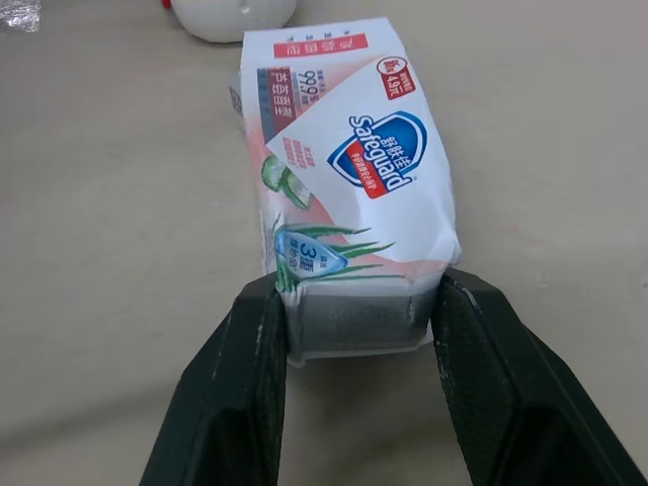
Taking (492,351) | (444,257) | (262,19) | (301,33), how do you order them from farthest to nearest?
1. (262,19)
2. (301,33)
3. (444,257)
4. (492,351)

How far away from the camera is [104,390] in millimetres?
108

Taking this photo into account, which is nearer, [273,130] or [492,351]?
[492,351]

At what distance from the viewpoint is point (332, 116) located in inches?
4.56

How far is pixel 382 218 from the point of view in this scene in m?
0.091

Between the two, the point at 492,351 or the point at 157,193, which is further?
the point at 157,193

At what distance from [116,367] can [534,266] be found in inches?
4.91

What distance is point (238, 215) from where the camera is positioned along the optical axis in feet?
0.467

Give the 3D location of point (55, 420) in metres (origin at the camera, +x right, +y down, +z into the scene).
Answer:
(-0.071, 0.047, 0.104)

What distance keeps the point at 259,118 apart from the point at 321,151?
24mm

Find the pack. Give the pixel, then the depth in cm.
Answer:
(344, 192), 9.7 cm

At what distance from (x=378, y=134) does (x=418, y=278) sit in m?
0.048

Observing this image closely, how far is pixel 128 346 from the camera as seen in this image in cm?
11.5

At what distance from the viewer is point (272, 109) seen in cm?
12.0

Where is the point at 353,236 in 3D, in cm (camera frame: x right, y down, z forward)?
(0.6, -0.2, 8.7)

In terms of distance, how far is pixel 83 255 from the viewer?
137mm

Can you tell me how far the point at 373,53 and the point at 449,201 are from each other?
6.7 cm

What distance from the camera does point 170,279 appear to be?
12.8 cm
